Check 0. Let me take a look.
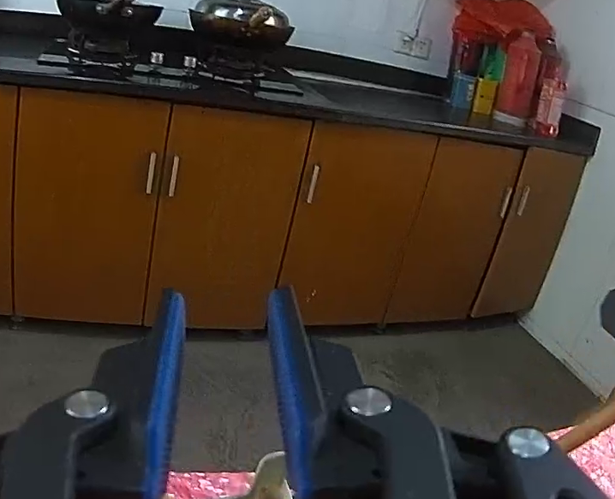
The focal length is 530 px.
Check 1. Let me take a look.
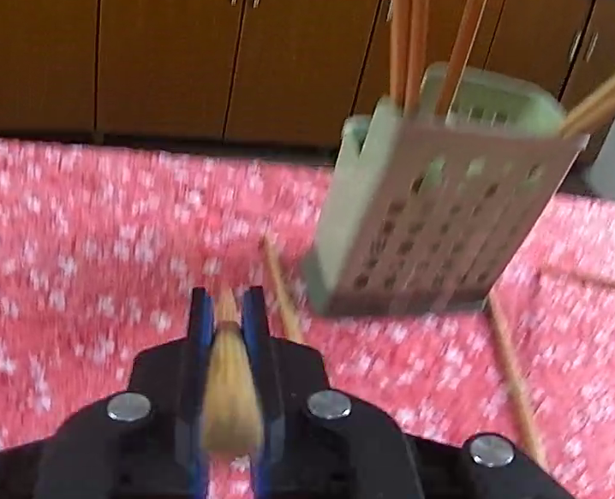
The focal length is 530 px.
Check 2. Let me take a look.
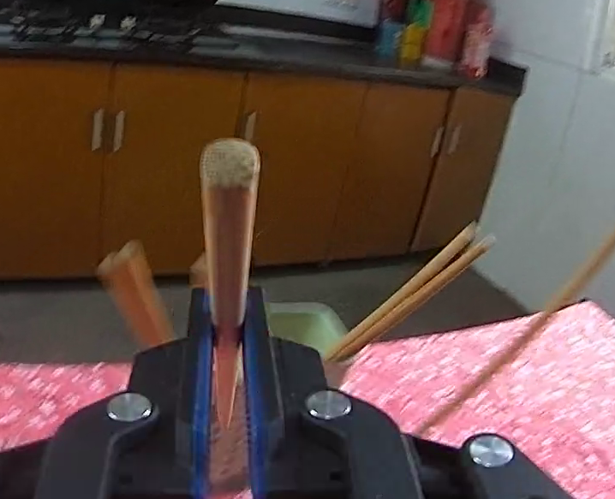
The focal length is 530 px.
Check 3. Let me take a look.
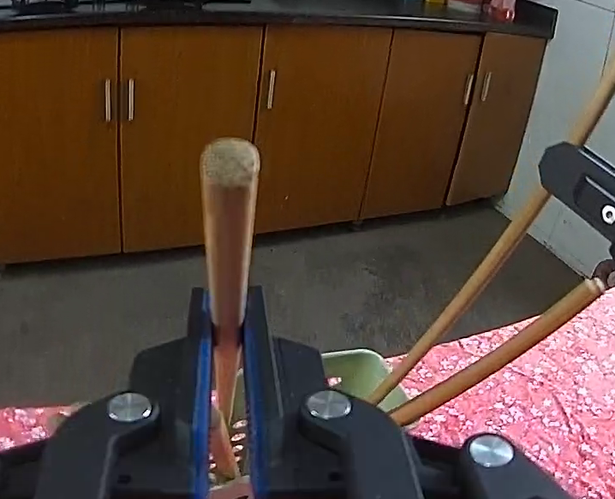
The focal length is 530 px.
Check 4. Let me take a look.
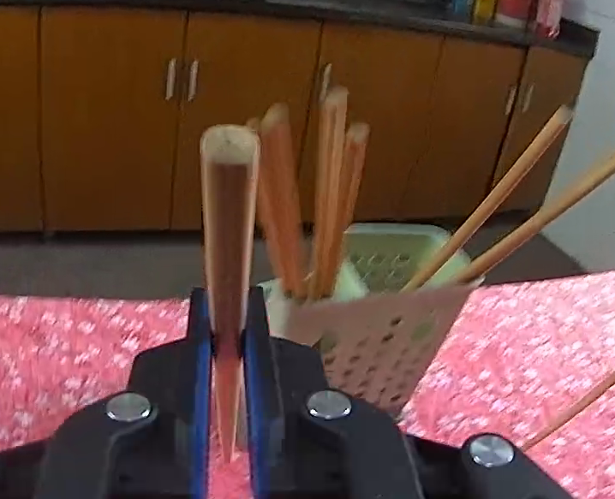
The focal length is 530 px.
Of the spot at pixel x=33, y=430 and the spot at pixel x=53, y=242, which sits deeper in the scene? spot at pixel x=53, y=242
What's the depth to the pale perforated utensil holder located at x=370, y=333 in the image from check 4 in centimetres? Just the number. 30.7
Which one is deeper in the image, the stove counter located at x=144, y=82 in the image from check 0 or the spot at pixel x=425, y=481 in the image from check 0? stove counter located at x=144, y=82 in the image from check 0
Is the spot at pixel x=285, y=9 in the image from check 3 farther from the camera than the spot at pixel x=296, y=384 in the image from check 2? Yep.
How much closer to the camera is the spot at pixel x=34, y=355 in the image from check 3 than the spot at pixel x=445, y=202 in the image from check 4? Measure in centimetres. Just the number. 73.3
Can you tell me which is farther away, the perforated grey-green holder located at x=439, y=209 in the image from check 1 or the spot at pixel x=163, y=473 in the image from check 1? perforated grey-green holder located at x=439, y=209 in the image from check 1
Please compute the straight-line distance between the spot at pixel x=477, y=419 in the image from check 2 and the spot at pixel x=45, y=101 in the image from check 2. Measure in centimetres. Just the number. 119.6
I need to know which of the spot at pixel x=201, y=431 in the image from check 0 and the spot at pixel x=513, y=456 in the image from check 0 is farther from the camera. spot at pixel x=201, y=431 in the image from check 0
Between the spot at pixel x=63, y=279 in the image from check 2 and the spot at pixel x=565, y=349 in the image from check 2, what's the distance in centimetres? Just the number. 140.9
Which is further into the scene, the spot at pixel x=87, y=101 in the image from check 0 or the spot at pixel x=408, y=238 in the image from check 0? spot at pixel x=408, y=238 in the image from check 0
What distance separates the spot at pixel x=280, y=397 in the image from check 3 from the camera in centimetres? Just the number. 8.9
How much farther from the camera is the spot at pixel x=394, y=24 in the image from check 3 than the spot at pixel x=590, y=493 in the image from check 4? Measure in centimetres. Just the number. 107.8
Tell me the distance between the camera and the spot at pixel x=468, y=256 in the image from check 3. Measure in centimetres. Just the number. 183.4
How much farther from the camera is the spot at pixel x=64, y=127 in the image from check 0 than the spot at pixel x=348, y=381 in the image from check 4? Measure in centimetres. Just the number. 79.6
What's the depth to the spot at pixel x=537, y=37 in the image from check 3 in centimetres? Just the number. 170.1
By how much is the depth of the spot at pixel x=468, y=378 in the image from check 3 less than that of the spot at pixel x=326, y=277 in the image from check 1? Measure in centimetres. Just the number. 6.8
